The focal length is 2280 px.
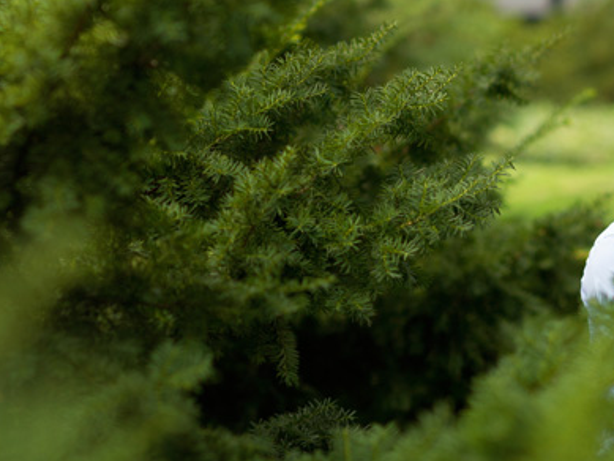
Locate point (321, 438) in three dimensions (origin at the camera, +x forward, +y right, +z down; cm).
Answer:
(424, 3, 38)

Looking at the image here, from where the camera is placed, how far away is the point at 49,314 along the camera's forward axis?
350 centimetres

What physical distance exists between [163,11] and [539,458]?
89 centimetres

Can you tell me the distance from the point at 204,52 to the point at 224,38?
0.04 meters

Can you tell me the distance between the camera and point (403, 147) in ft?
17.3

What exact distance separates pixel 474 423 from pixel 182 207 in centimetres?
182

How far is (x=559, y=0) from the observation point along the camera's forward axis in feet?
132

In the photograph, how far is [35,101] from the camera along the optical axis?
2914 mm

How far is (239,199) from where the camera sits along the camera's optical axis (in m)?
4.14

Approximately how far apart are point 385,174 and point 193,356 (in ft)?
6.47

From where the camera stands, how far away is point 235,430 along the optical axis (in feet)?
15.6

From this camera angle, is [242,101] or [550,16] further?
[550,16]

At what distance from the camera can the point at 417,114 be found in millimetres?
4891

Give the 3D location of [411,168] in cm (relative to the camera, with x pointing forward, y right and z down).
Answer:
(517, 24, -14)

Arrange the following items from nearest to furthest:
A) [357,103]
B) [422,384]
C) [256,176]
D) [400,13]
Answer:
[256,176], [357,103], [422,384], [400,13]

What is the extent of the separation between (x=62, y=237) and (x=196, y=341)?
585mm

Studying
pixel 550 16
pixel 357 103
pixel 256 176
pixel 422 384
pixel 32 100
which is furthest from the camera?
pixel 550 16

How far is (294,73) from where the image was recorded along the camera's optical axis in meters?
4.97

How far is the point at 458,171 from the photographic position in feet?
16.9

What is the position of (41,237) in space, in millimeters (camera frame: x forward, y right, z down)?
(2947, -338, 8)

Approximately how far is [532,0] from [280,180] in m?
37.7

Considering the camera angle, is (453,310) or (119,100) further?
(453,310)

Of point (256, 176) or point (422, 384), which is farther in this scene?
point (422, 384)
